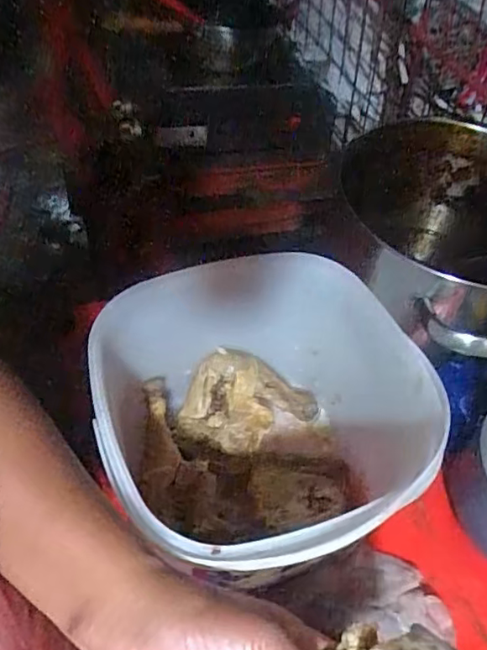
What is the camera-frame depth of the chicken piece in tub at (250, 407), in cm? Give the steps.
Edge pixels: (175, 423), (325, 424)
True span across the view ≈ 13.4 cm
Span in the image = √((325 - 175)² + (424 - 423)²) = 150 px
Focal length ≈ 570 px
Depth = focal length × true span / span in the image = 570 × 13.4 / 150 = 50.9 cm
